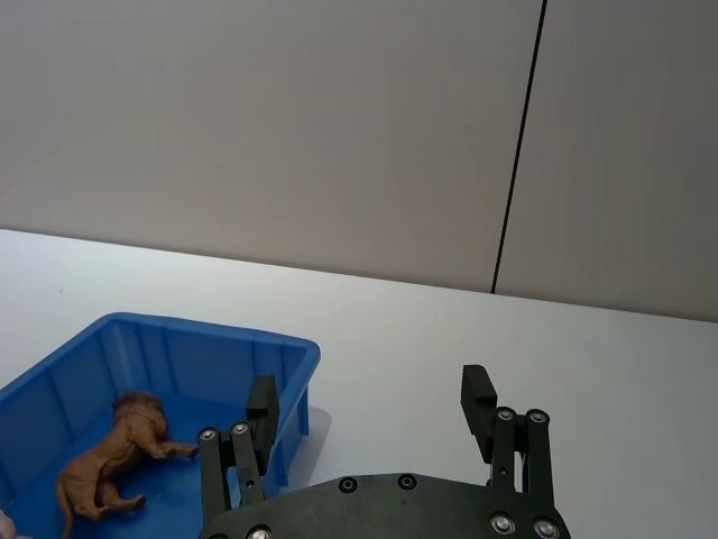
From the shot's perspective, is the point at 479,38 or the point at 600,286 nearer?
the point at 479,38

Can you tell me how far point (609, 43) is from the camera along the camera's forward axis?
403 millimetres

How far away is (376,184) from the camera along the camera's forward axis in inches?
20.43

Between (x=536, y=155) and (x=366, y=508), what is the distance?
0.44 m

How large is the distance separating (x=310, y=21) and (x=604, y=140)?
0.32 m

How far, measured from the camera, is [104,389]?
1.115ft

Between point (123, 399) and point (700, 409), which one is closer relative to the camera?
point (123, 399)

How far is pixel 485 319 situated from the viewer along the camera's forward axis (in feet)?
1.54

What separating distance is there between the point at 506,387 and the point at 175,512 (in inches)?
10.76

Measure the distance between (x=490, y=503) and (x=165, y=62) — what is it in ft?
1.81

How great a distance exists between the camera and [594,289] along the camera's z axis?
51.5cm

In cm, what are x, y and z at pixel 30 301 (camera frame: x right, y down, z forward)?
(-36.8, 3.5, 49.3)

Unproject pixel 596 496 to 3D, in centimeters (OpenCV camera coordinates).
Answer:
(16.0, 15.2, 29.3)

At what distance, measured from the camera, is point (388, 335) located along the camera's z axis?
45.1cm

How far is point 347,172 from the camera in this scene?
0.52 m

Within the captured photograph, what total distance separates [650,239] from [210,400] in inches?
18.53

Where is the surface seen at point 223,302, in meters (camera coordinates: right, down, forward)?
(-0.150, 0.037, 0.497)

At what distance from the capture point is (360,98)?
0.48 meters

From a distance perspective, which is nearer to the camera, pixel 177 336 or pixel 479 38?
pixel 177 336

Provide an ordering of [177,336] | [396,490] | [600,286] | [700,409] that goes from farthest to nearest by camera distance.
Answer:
[600,286], [700,409], [177,336], [396,490]

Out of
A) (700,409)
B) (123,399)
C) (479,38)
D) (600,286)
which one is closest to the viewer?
(123,399)

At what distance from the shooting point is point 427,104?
466mm

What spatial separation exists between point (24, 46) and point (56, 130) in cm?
9.7
